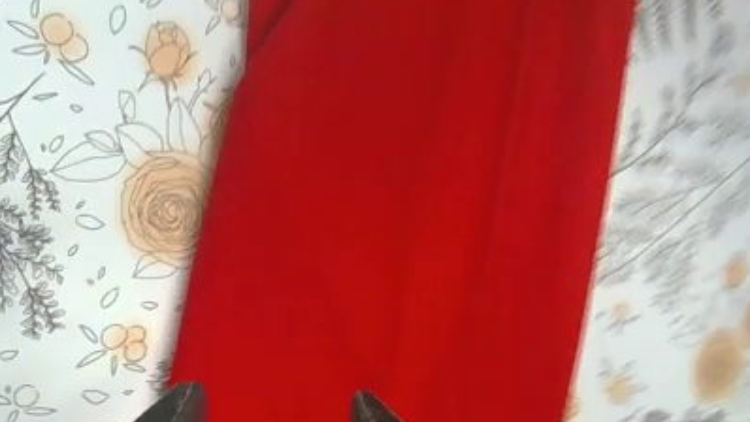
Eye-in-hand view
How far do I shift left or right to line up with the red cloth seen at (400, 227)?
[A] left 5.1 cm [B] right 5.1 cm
B
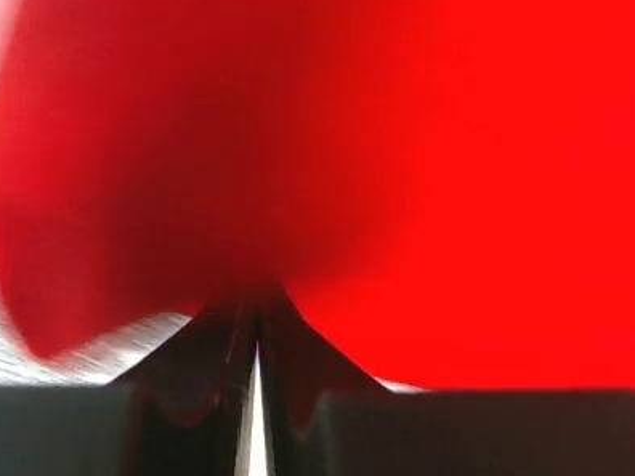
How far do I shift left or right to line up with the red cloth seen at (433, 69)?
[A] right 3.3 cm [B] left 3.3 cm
A
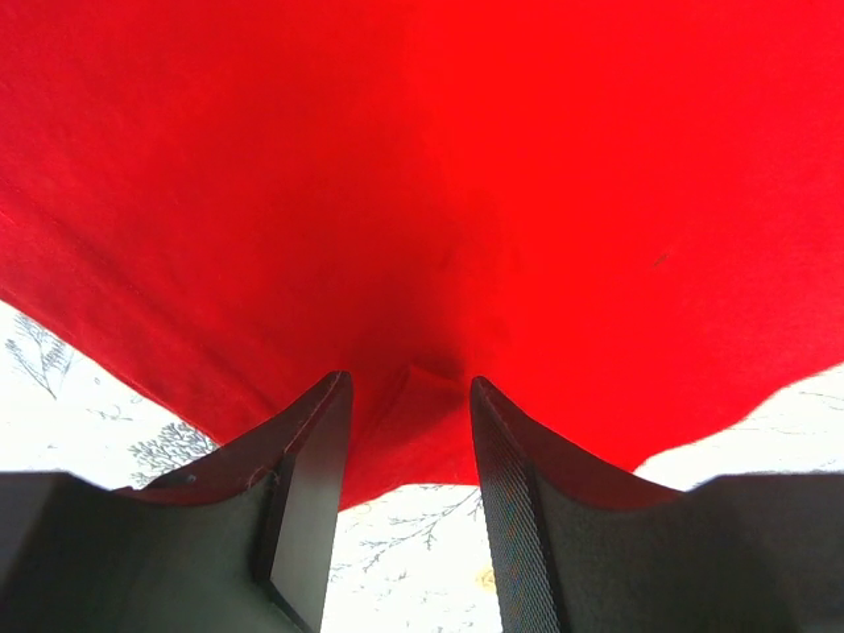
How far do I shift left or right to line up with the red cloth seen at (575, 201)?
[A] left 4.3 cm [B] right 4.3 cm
B
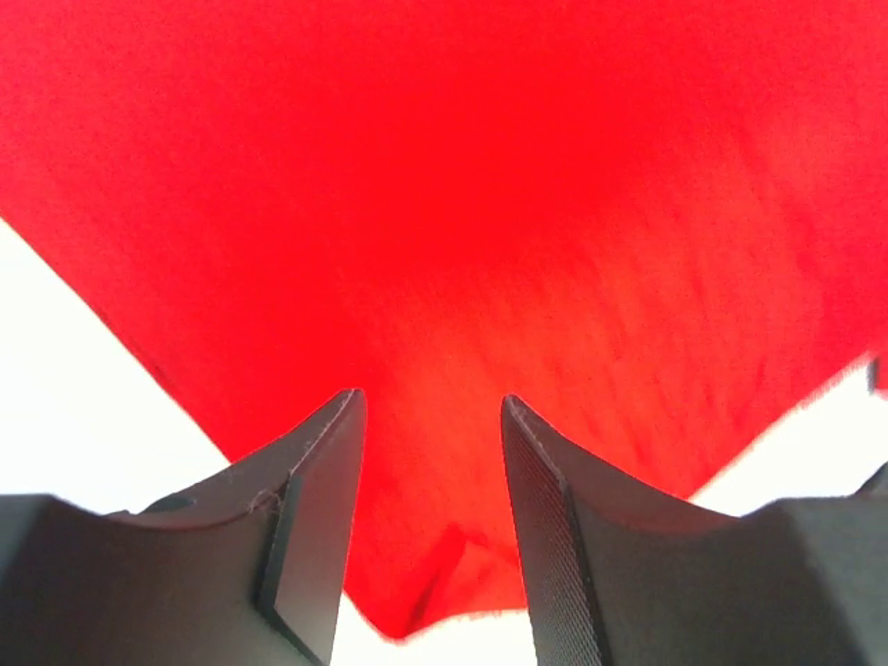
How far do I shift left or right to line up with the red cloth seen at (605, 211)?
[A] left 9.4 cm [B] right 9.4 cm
B
